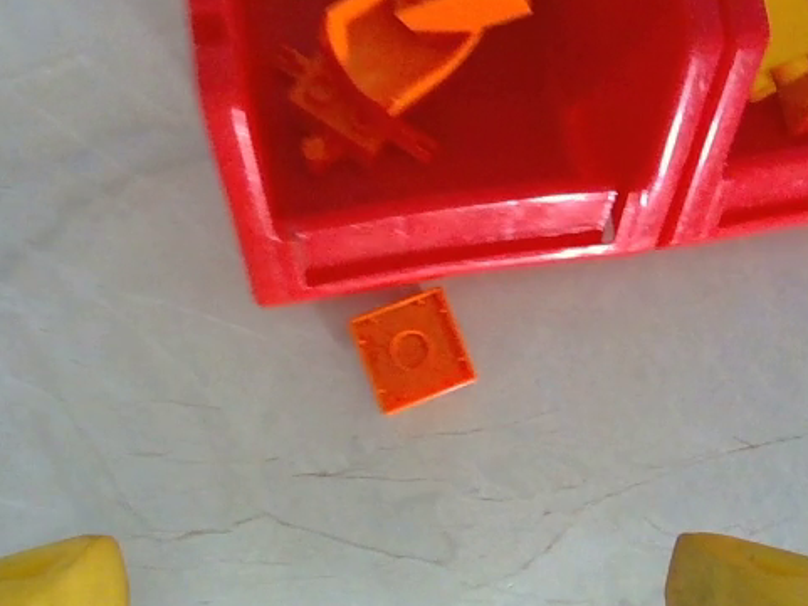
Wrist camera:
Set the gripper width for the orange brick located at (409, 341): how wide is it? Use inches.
approx. 1.2in
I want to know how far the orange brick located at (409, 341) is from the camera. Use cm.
approx. 20.7cm
